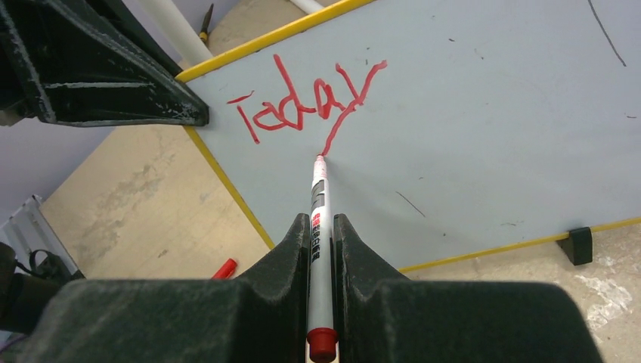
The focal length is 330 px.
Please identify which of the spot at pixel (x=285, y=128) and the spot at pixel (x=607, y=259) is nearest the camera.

spot at pixel (x=285, y=128)

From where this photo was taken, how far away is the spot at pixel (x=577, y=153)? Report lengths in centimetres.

19.9

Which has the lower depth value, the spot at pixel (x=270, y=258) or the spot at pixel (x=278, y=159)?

spot at pixel (x=270, y=258)

